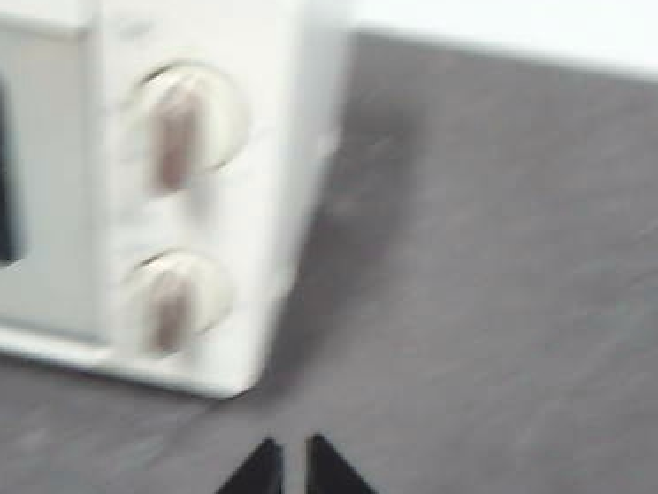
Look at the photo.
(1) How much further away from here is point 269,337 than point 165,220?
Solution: Around 12.1 cm deeper.
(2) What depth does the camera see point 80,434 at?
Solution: Approximately 34.3 cm.
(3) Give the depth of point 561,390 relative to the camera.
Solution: About 40.2 cm.
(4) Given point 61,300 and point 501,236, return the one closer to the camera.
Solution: That would be point 61,300.
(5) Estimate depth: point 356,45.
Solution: Looks like 69.4 cm.
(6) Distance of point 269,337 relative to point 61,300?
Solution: About 11.8 cm.
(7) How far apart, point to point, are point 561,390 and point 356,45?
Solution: About 39.2 cm, straight-line.
